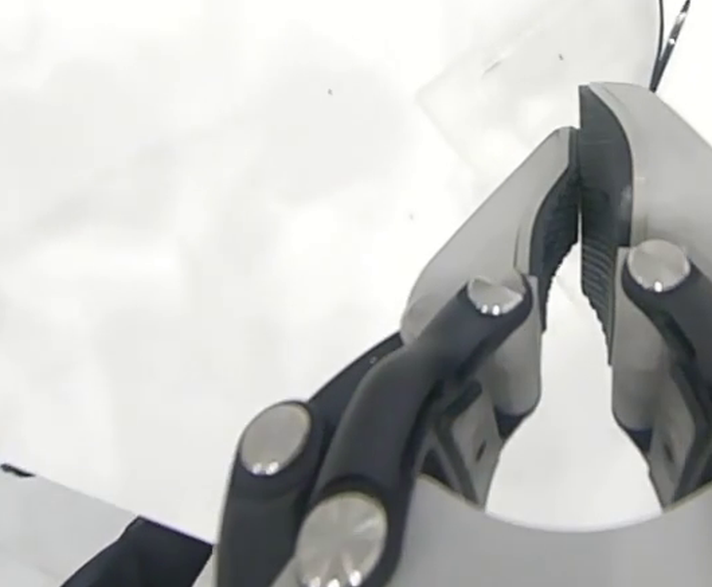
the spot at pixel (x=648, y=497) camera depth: 8.5in
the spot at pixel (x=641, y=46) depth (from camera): 6.0in
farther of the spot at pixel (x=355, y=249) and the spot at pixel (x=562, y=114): The spot at pixel (x=355, y=249)
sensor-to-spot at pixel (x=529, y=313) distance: 3.3in
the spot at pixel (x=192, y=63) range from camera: 8.6in
